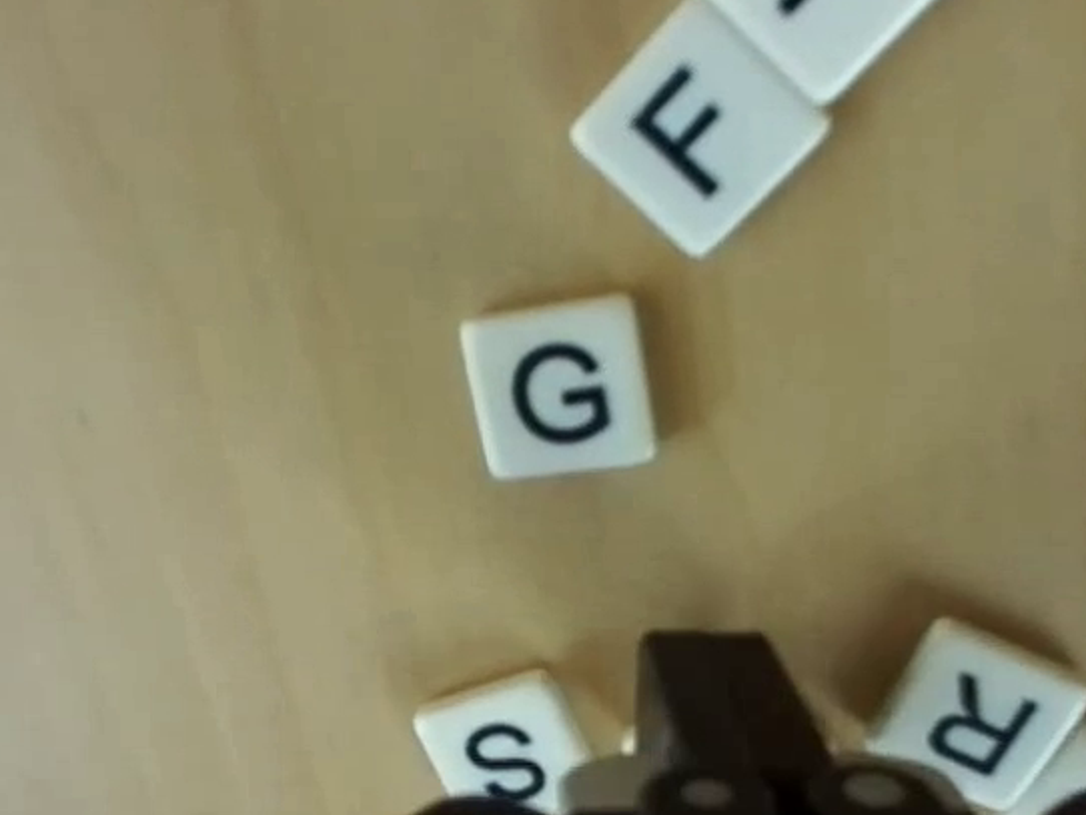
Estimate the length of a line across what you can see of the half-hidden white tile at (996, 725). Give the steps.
Physical span ≈ 1.8 cm
Endpoints: (903, 677), (1050, 754)
Span in the image = sqrt((1050 - 903)^2 + (754 - 677)^2) = 166 px
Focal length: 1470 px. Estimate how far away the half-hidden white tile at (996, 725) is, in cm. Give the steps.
Depth = focal length * physical span / span in the image = 1470 * 1.8 / 166 = 15.9 cm
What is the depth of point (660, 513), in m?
0.167
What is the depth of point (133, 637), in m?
0.191
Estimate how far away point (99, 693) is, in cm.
19.6
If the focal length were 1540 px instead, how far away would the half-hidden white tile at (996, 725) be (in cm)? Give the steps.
Depth = focal length * physical span / span in the image = 1540 * 1.8 / 166 = 16.7 cm
